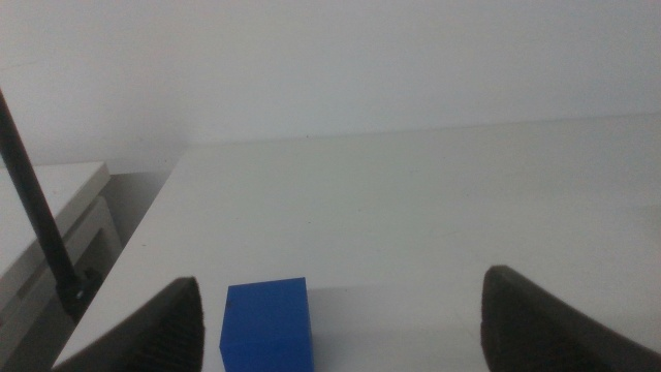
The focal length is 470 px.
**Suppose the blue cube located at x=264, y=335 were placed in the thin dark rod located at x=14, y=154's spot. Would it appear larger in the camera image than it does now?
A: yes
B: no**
B

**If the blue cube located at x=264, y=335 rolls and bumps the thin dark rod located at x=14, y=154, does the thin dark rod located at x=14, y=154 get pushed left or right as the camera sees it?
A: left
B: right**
A

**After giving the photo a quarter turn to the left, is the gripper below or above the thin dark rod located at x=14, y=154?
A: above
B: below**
A

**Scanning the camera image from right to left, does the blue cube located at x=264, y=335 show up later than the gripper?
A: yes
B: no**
A

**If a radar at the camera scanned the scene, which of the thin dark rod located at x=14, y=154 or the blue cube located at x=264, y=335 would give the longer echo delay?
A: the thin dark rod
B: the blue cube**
A

